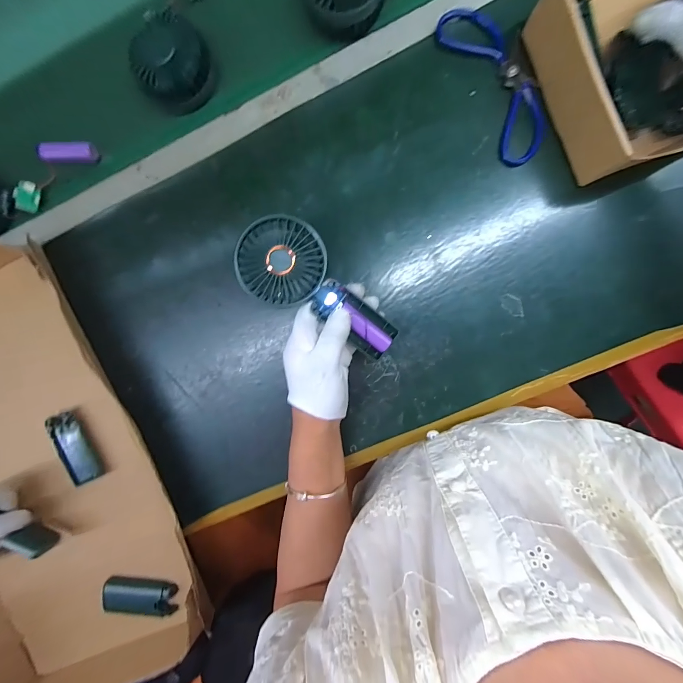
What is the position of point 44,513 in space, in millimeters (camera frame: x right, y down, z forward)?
(-372, 216, 436)

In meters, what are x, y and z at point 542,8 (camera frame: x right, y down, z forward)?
(0.184, -0.304, 0.318)

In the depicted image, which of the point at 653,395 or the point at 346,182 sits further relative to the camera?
the point at 653,395

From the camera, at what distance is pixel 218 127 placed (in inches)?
15.92

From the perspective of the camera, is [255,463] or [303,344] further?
[255,463]

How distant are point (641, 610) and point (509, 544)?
62 millimetres

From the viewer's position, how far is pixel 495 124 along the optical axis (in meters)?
0.373

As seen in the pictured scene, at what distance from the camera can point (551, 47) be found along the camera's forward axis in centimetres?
32.6

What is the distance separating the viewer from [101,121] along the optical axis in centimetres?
52.1

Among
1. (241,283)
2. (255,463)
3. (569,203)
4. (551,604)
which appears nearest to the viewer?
(551,604)

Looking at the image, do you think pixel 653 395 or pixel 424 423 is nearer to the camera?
pixel 424 423

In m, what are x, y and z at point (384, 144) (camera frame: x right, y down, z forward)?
(0.047, -0.218, 0.385)

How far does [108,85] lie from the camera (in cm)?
50.7

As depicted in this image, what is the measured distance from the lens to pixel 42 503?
435 mm

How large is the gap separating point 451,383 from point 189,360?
31.4 cm

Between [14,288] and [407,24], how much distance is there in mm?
703

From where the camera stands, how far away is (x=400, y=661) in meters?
0.195

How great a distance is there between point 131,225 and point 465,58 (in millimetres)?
415

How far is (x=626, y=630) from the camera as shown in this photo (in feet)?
0.546

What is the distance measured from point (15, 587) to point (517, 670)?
0.602m

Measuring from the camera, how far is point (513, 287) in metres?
0.385

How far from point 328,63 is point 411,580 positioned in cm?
50.0

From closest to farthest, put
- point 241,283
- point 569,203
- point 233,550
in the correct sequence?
point 241,283
point 569,203
point 233,550
